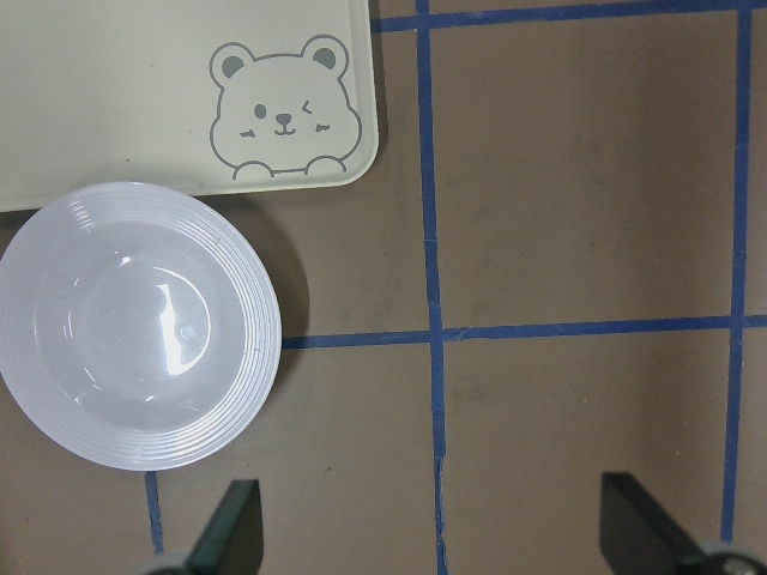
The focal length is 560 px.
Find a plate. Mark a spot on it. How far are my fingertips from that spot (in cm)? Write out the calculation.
Where the fingertips would meet: at (426, 488), depth ≈ 16.0 cm
Plate: at (131, 325), depth ≈ 44.7 cm
Ahead = object depth - fingertip depth = 44.7 - 16.0 = 28.7 cm
Right of the fingertips ≈ -21.6 cm
Down from the fingertips ≈ -2.7 cm
Total distance = sqrt(ahead^2 + right^2 + down^2) = sqrt(28.7^2 + (-21.6)^2 + (-2.7)^2) = 36.0 cm
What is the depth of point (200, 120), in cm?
42.3
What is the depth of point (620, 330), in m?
0.44
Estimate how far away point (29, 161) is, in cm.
43.2
